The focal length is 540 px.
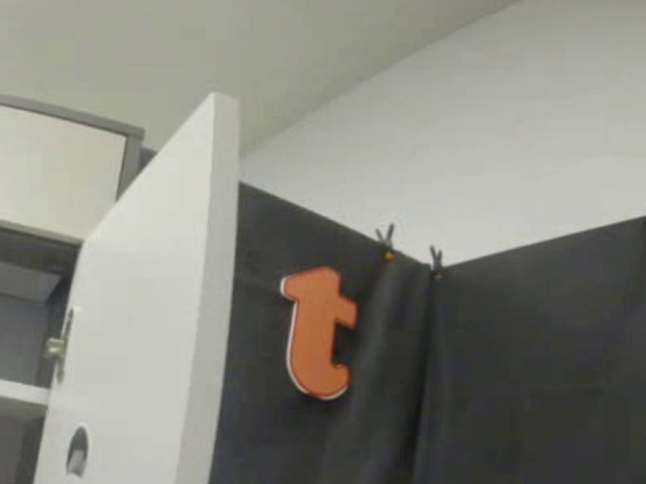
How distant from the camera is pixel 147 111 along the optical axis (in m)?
2.405

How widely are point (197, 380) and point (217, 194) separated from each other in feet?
0.310

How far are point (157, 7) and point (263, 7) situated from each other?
0.403 m

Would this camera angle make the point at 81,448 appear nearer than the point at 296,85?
Yes

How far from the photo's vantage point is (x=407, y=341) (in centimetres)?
113.6

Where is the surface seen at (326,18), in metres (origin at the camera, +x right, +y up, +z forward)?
(0.123, 1.037, 2.061)

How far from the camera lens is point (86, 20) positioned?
1.845 meters

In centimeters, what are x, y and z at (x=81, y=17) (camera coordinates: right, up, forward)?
(-79.9, 107.3, 182.5)

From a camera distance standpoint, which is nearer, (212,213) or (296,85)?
(212,213)

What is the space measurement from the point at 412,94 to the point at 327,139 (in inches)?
17.86

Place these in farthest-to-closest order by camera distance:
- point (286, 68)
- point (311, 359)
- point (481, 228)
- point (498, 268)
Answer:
point (286, 68)
point (481, 228)
point (498, 268)
point (311, 359)

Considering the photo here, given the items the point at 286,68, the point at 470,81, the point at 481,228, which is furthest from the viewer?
the point at 286,68

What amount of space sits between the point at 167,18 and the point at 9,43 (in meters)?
0.655

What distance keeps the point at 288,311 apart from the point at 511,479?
0.559m

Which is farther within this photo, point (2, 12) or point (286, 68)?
point (286, 68)

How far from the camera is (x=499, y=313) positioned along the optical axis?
1.143 metres

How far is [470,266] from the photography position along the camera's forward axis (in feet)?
4.169

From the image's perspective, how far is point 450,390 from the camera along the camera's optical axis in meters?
1.079

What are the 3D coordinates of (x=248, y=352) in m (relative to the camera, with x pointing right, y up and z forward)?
(-0.125, -0.211, 0.875)

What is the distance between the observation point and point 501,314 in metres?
1.136

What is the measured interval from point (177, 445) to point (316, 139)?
2266 mm

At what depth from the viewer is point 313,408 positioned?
0.920m

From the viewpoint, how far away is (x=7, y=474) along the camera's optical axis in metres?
0.511
